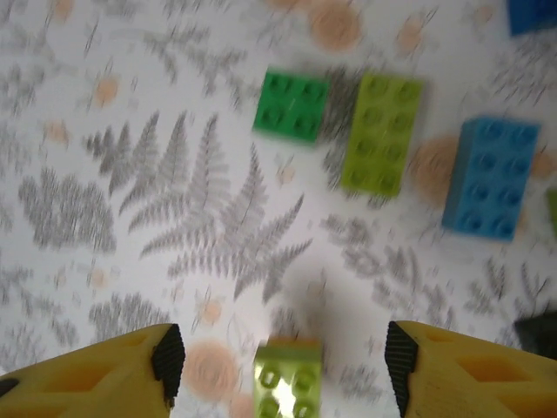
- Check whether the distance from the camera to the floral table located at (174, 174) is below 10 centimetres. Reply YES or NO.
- NO
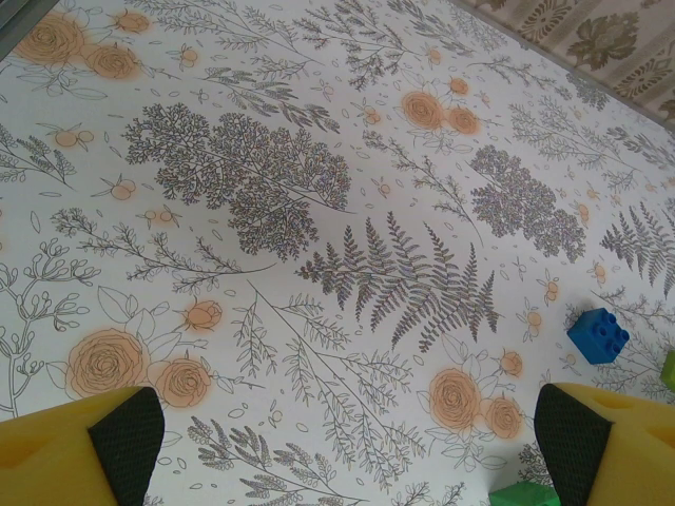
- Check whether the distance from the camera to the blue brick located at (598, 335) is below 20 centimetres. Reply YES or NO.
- NO
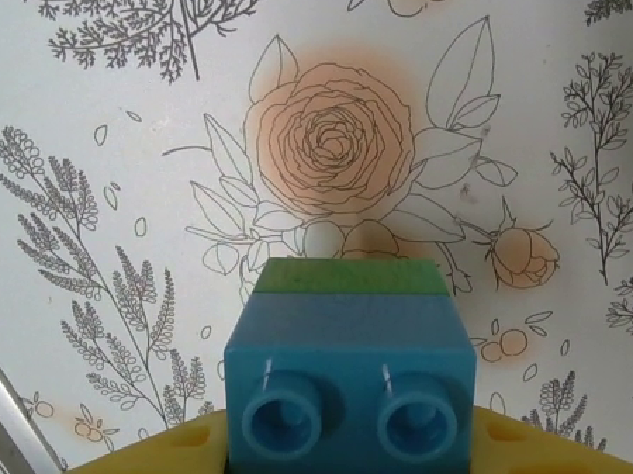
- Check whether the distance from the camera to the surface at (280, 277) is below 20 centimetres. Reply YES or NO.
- YES
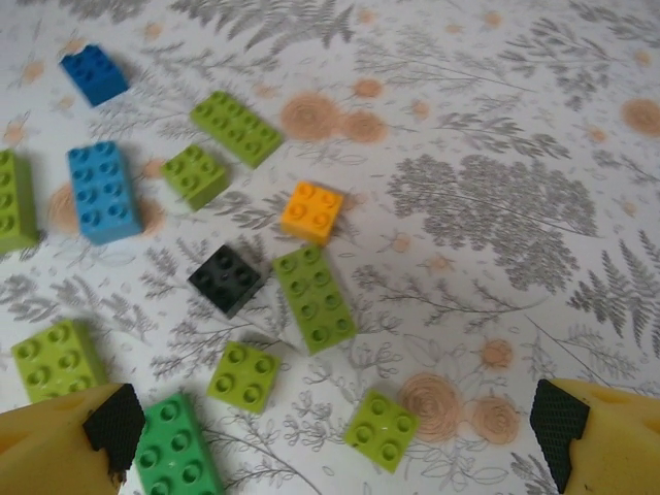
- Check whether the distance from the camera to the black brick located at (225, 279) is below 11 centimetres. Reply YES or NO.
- NO
